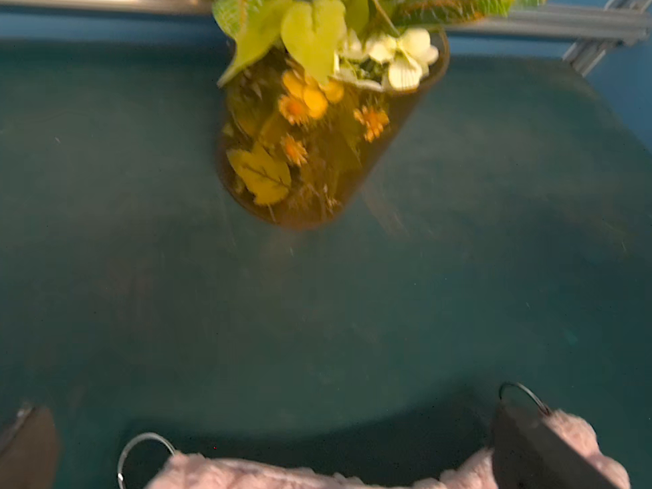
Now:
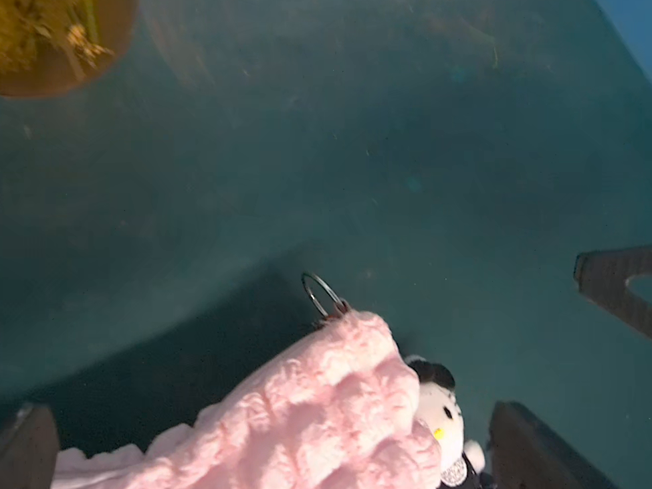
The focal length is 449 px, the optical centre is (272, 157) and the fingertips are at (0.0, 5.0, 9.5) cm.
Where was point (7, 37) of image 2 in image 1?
[287, 187]
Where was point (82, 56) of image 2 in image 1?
[326, 205]
